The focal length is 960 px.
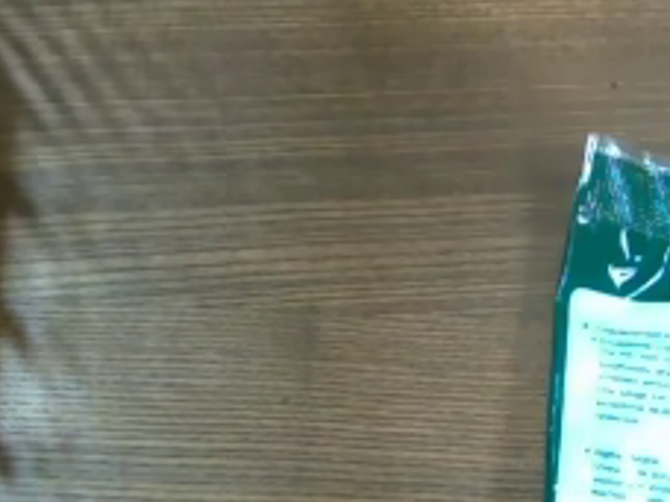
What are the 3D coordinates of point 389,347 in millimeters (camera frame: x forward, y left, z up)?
(279, -16, -28)

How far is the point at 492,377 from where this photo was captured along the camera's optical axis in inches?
10.90

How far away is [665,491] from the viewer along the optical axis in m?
0.255

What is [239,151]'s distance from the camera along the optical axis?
292 mm

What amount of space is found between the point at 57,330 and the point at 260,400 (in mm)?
63

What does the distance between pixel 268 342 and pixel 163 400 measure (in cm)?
3.4

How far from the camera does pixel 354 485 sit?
0.270 metres

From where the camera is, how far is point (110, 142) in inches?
11.53

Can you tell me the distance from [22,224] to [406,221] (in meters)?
0.116

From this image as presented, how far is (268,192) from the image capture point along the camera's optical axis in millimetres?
289

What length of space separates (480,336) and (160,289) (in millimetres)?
95

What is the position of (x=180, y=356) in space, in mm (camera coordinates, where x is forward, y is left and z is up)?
(278, 45, -30)

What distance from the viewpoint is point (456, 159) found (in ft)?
0.958

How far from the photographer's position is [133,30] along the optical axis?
0.302 meters

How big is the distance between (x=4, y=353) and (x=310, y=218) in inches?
3.84

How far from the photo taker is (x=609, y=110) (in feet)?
0.972

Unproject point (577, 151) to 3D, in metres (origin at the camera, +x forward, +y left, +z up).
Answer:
(0.293, -0.074, 0.031)

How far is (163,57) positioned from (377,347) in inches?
4.47
